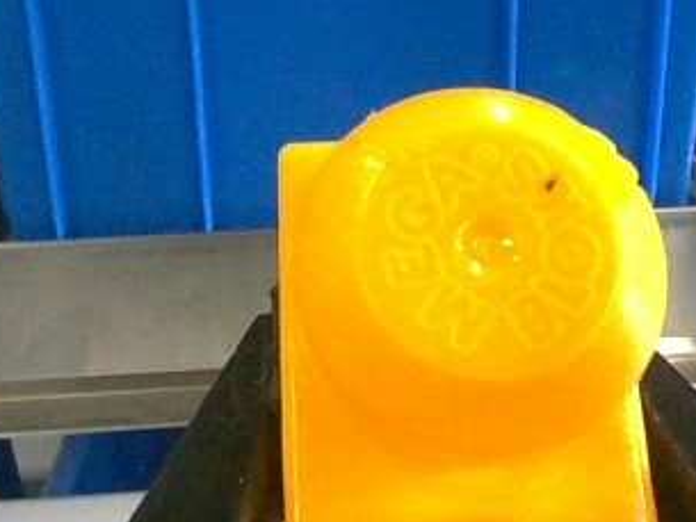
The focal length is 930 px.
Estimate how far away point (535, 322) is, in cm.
6.7
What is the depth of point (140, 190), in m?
0.409
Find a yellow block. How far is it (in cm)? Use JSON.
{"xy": [480, 377], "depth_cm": 6.6}
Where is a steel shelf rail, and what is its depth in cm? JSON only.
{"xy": [149, 304], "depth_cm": 42.2}
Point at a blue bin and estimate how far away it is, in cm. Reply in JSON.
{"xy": [354, 14], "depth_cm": 39.1}
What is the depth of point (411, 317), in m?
0.067
